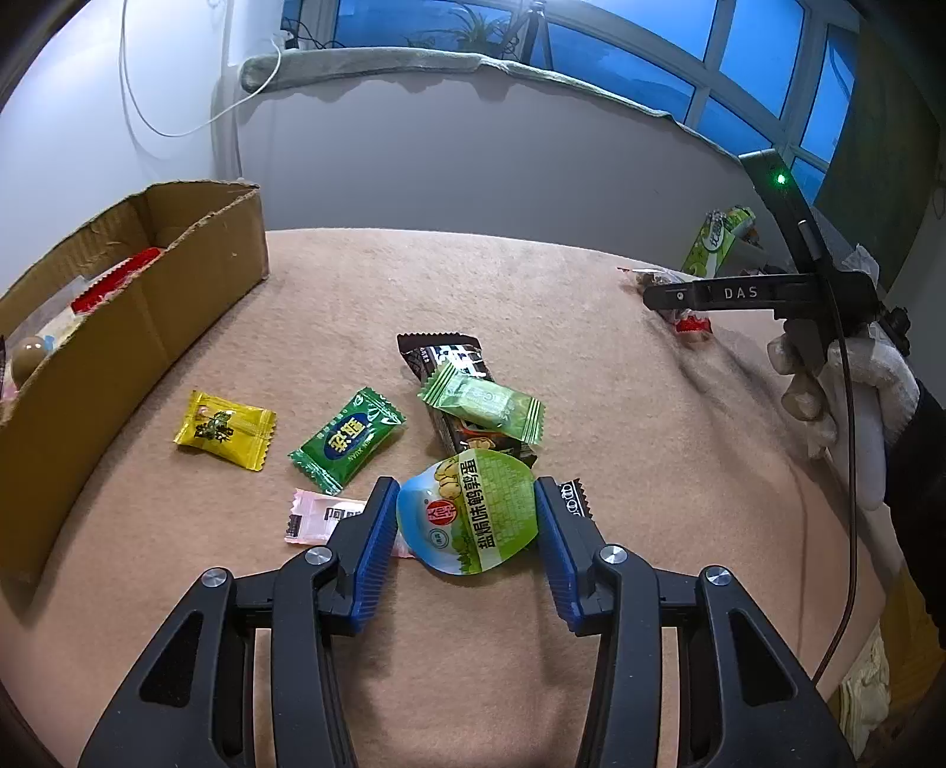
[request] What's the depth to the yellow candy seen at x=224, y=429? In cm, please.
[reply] 12.7 centimeters
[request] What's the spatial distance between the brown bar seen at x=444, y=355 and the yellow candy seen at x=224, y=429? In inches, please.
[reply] 4.0 inches
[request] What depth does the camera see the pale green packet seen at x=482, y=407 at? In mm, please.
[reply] 135 millimeters
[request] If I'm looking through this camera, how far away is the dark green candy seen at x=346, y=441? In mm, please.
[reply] 138 millimeters
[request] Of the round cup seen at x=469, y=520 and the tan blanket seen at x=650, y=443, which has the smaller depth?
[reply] the round cup
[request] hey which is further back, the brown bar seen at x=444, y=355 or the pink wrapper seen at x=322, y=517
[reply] the brown bar
